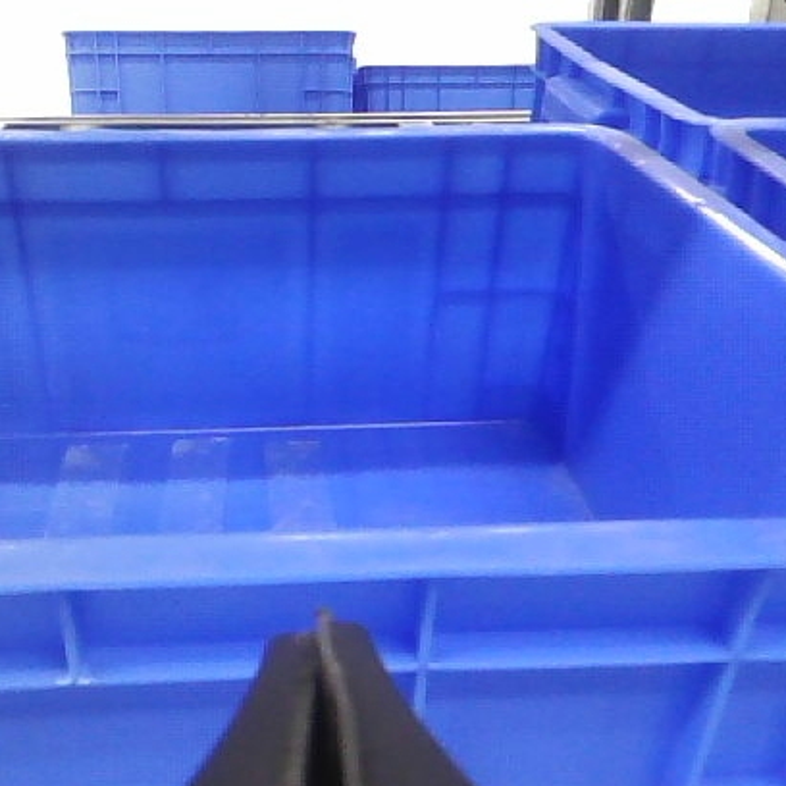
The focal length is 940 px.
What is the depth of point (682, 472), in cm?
34.7
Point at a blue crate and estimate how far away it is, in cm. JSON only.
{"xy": [124, 72], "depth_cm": 104.8}
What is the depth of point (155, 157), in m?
0.409
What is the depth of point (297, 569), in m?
0.170
